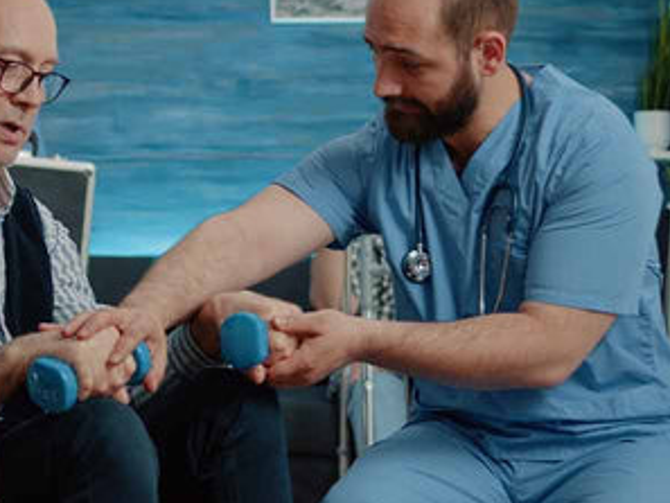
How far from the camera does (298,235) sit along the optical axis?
222 cm

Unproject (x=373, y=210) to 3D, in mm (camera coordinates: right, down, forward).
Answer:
(49, -53, 2238)

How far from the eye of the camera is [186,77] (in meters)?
5.18

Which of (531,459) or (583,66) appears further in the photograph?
(583,66)

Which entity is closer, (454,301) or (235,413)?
(235,413)

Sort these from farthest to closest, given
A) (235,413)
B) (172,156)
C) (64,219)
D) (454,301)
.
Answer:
1. (172,156)
2. (64,219)
3. (454,301)
4. (235,413)

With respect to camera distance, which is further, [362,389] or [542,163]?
[362,389]

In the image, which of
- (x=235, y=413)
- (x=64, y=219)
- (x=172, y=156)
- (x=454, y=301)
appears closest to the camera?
(x=235, y=413)

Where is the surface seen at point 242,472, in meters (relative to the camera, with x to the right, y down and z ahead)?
(-0.10, 0.24, 1.83)

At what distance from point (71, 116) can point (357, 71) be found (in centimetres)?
89

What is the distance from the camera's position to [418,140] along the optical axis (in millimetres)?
2164

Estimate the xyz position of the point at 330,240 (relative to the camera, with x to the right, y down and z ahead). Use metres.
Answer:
(-0.01, -0.01, 2.26)

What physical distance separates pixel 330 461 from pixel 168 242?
1114 millimetres

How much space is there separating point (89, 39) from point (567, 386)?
333 centimetres

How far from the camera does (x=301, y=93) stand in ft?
17.1

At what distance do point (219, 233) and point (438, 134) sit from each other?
305mm

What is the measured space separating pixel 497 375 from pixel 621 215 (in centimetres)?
26

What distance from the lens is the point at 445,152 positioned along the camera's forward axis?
219 cm

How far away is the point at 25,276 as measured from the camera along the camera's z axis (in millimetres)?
2163

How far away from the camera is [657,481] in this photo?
1.98 metres

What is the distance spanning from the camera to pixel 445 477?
2021 mm

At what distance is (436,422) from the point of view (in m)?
2.17

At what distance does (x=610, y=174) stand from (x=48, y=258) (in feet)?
2.41
